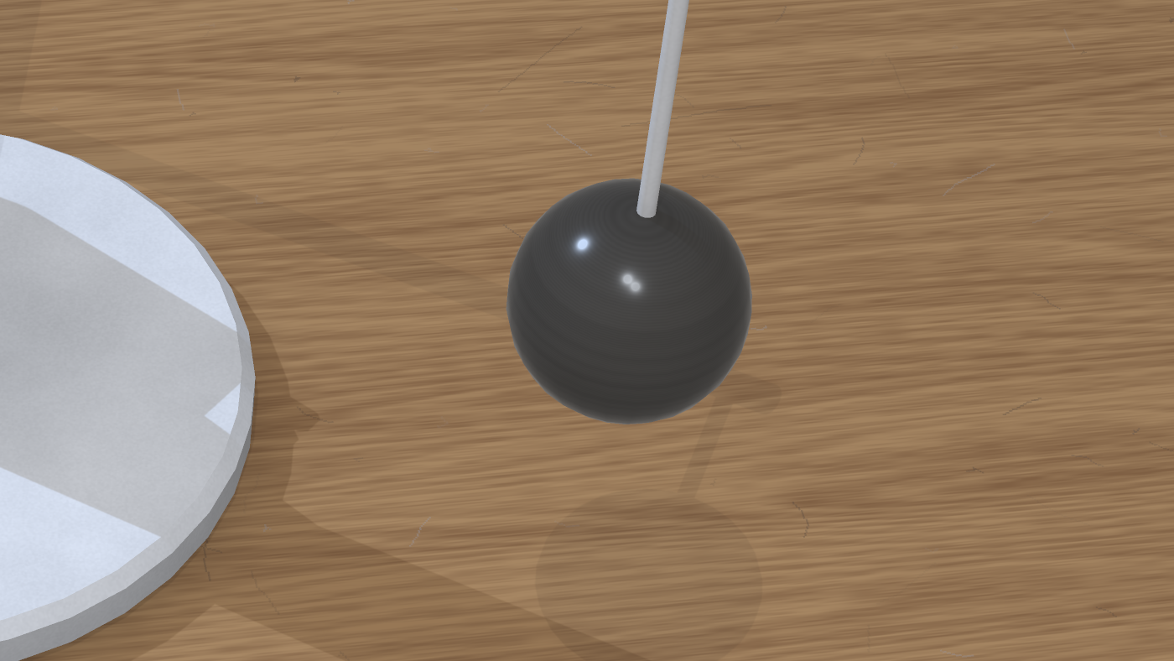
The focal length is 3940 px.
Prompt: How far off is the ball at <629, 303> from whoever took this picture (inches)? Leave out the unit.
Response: 26

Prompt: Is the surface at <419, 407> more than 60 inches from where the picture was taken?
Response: no

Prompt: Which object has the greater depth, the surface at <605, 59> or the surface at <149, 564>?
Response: surface at <605, 59>

